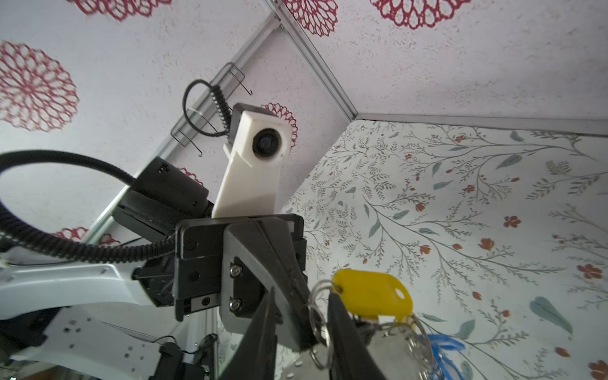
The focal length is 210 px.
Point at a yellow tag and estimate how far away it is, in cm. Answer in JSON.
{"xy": [371, 298], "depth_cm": 10.1}
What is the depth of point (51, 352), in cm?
30.5
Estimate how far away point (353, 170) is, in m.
0.559
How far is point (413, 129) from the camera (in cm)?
49.4
